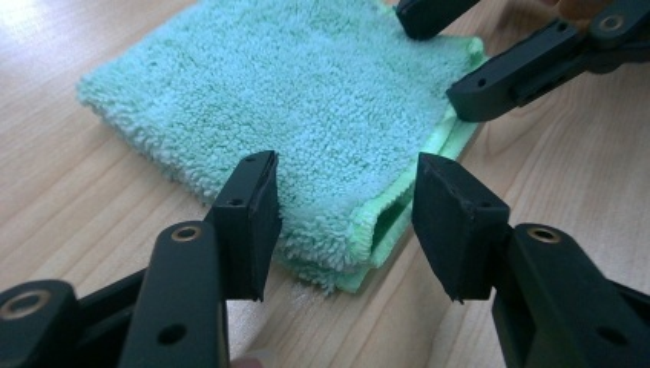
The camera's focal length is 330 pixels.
Compute the depth difference, point column 124, row 34 minus point column 180, row 103.
I'd say 5.3 cm.
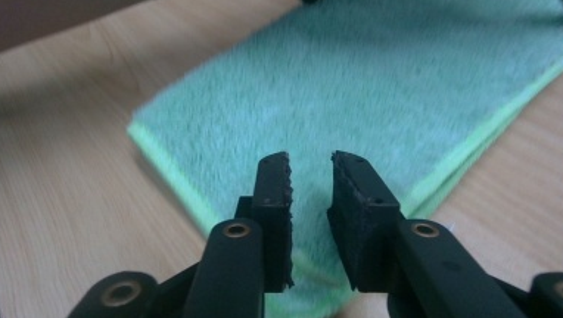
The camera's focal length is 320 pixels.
Compute the depth difference, point column 230, row 6 minus point column 550, row 109.
I'd say 8.0 cm.
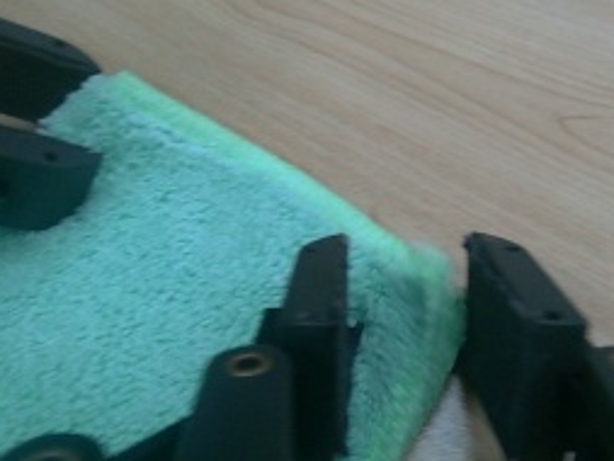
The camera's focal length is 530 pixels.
Compute the depth difference, point column 455, row 319 minus point column 556, row 413.
I'd say 2.1 cm.
